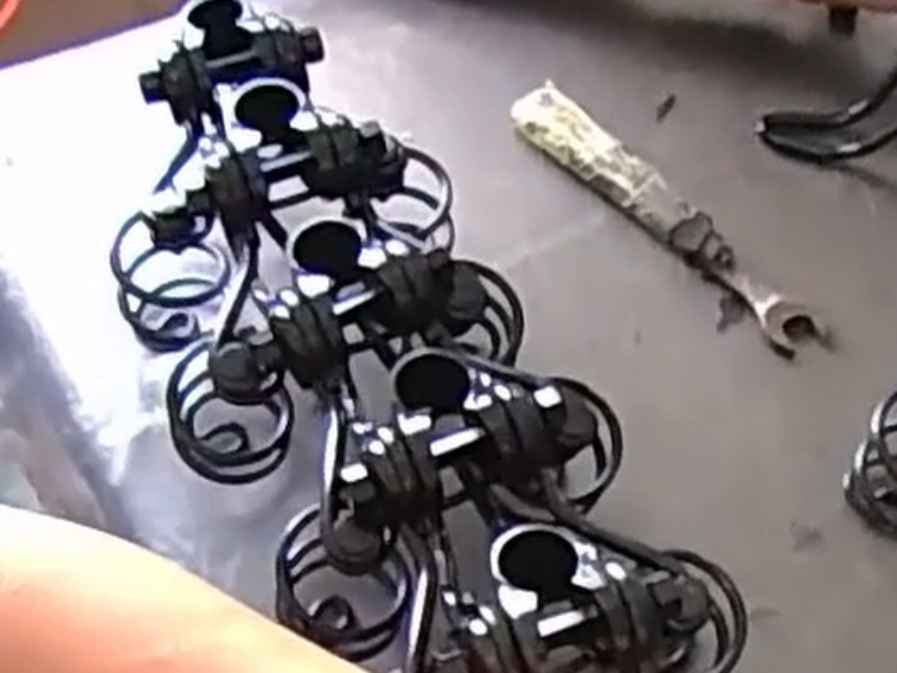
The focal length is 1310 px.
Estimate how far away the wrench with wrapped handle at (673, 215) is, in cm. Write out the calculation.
Endpoints: (521, 97), (815, 342)
Real size ≈ 15.7 cm
Size in pixels = √((815 - 521)² + (342 - 97)²) = 383 px
Distance from the camera = focal length · real size / size in pixels = 1310 · 15.7 / 383 = 53.7 cm
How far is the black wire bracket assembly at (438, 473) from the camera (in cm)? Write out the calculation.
Endpoints: (304, 636), (564, 378)
Real size ≈ 12.0 cm
Size in pixels = √((564 - 304)² + (636 - 378)²) = 366 px
Distance from the camera = focal length · real size / size in pixels = 1310 · 12.0 / 366 = 43.0 cm
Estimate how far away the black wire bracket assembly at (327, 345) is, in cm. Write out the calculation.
Endpoints: (170, 436), (503, 279)
Real size ≈ 12.8 cm
Size in pixels = √((503 - 170)² + (436 - 279)²) = 368 px
Distance from the camera = focal length · real size / size in pixels = 1310 · 12.8 / 368 = 45.6 cm
